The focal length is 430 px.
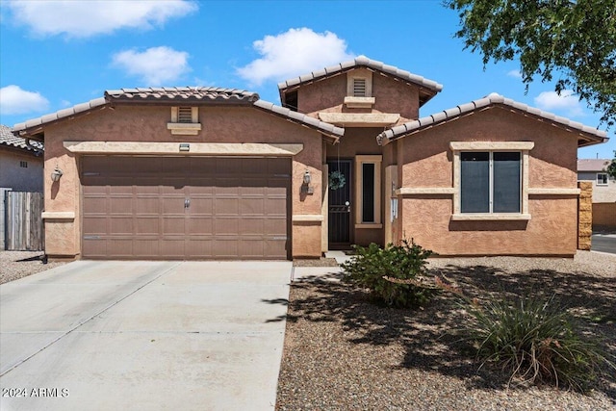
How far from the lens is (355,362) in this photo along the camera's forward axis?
14.7 feet

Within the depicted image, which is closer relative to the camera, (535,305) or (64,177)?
(535,305)

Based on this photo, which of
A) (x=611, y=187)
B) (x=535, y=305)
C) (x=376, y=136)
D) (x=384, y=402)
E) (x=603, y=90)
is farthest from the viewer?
(x=611, y=187)

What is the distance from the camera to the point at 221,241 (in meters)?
10.9

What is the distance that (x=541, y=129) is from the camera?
36.7 ft

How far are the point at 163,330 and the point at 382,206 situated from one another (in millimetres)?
8765

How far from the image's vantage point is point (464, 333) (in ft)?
16.8

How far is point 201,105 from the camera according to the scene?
10367 millimetres

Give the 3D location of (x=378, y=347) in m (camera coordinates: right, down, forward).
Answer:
(0.80, 1.61, 4.89)

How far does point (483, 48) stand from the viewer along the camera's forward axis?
25.3 ft

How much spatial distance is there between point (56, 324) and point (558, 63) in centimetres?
847

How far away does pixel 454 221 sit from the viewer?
11.1 m

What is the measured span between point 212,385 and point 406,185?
322 inches

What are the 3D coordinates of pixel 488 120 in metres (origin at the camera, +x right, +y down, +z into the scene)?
(4.63, -2.17, 11.12)

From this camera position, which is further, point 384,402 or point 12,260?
point 12,260

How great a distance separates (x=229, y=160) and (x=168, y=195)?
1.76 meters

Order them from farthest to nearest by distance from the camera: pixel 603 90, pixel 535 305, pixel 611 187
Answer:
1. pixel 611 187
2. pixel 603 90
3. pixel 535 305

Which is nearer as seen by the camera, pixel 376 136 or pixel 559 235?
pixel 559 235

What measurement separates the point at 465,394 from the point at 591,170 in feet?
151

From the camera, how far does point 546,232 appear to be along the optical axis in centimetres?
1122

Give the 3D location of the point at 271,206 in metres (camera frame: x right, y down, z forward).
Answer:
(-0.91, 0.02, 10.95)

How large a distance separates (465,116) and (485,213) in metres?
2.51

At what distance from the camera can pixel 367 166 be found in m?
13.3
